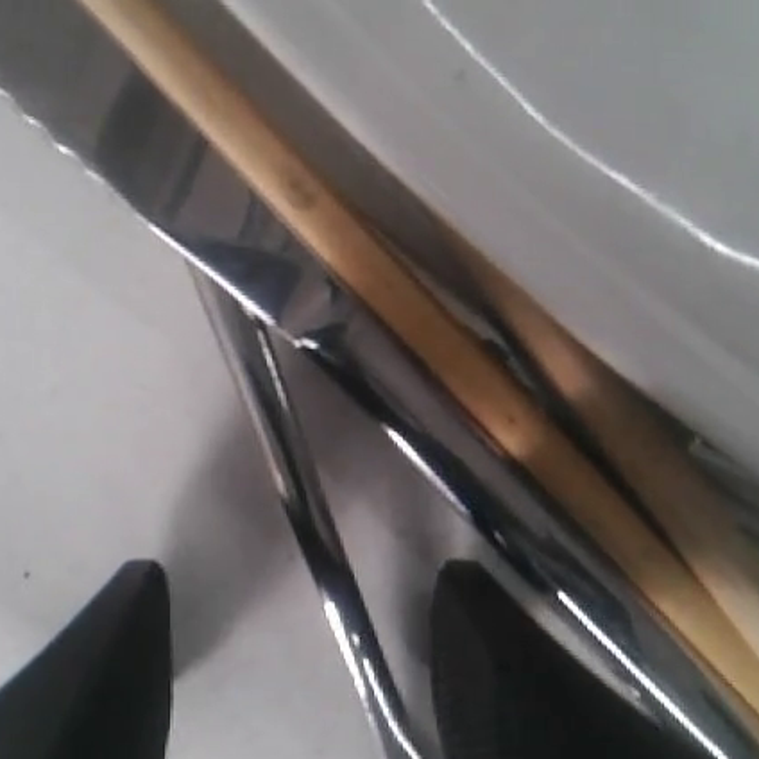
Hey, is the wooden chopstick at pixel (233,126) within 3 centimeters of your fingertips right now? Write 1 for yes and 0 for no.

0

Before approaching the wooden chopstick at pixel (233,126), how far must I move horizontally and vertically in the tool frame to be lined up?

left by 0.9 centimeters, then up by 6.4 centimeters

